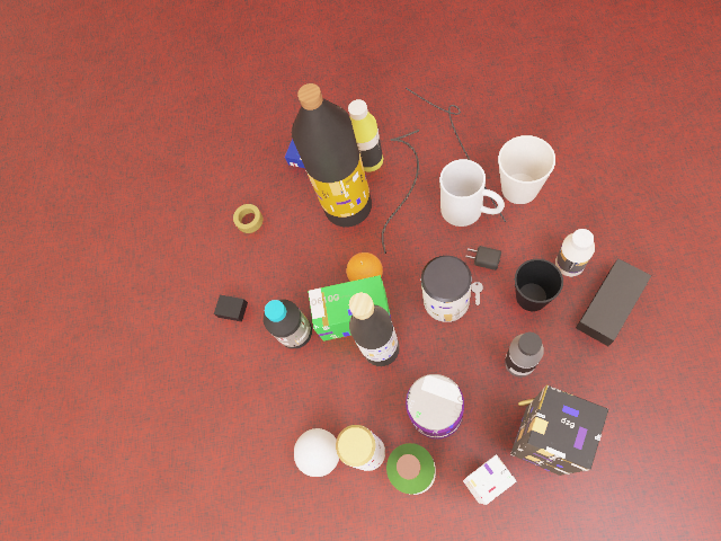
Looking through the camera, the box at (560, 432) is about 66 cm away.
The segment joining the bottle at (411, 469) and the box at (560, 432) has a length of 19 cm.
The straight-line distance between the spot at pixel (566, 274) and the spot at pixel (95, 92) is 102 cm.
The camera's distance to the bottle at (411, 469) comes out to 72 cm.
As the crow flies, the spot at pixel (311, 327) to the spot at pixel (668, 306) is 56 cm.
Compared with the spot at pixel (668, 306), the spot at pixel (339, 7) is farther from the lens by 32 cm.
